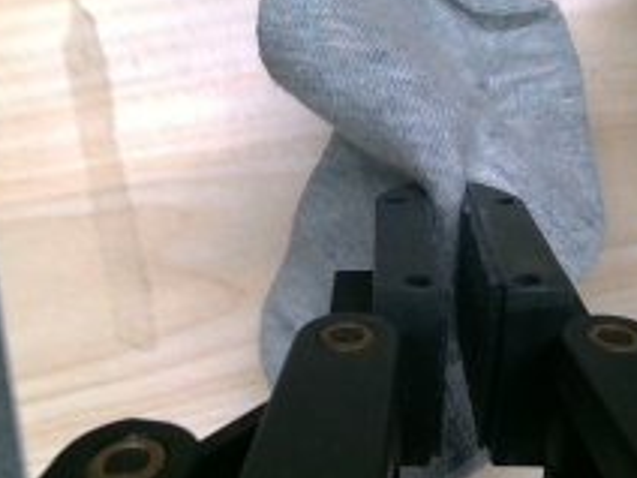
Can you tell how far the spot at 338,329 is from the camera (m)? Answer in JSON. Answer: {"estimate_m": 0.08}
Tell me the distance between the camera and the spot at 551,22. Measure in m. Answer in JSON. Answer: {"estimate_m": 0.15}
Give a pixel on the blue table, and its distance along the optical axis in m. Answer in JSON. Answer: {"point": null, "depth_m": null}
